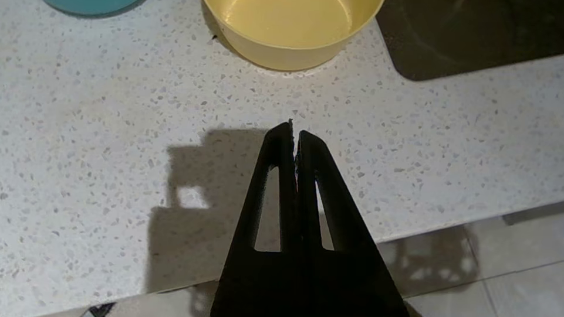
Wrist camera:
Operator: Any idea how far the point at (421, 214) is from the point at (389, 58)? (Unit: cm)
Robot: 11.9
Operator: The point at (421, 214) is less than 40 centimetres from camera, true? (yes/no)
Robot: yes
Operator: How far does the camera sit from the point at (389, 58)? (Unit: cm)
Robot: 29.4
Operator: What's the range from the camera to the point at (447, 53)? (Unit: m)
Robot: 0.294
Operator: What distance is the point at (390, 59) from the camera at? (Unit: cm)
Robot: 29.4
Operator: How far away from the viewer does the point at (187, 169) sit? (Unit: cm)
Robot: 25.7
